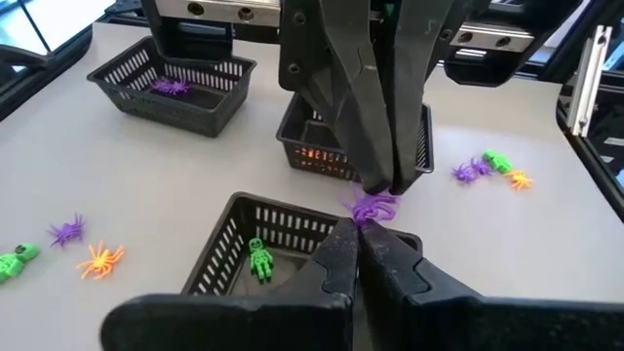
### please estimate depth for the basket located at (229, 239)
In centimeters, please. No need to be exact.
25 cm

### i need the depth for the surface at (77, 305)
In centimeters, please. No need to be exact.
24 cm

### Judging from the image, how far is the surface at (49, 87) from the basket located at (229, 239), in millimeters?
347 mm

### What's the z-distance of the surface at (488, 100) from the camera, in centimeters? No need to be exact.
48 cm

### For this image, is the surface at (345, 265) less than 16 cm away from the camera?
yep

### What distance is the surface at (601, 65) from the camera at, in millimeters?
440 mm

